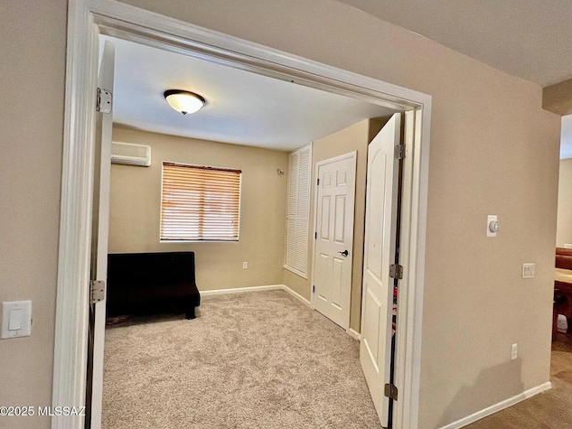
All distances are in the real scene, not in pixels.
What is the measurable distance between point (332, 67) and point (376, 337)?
1802 millimetres

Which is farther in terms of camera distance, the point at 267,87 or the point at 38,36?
the point at 267,87

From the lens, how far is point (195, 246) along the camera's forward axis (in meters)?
4.36

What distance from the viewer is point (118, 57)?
1.96 meters

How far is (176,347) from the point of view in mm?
2778

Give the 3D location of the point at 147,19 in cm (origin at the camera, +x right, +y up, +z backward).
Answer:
(-51, 71, -101)

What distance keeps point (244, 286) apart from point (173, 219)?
5.28ft

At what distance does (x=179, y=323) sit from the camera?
132 inches

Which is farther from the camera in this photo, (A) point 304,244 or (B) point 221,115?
(A) point 304,244

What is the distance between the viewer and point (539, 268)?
2.11 m

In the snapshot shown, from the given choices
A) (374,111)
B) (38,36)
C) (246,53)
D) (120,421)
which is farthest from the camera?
(374,111)

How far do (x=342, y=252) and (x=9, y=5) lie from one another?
3209 mm

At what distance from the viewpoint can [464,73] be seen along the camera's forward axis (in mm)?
1764

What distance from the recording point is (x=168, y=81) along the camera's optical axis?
2.32 meters

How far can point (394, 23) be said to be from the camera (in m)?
1.48

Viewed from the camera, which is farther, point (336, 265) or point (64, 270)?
point (336, 265)

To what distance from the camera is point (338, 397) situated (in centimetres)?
209

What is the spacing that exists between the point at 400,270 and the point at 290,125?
2.34 metres

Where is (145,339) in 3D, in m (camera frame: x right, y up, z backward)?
(-1.49, -1.32, -2.93)

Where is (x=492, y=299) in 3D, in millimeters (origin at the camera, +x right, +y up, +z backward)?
(1413, -582, -1905)

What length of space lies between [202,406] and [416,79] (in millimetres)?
2526

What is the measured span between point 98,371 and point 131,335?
90.0 inches

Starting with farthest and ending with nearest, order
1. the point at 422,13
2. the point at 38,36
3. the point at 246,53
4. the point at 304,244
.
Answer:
the point at 304,244 → the point at 422,13 → the point at 246,53 → the point at 38,36
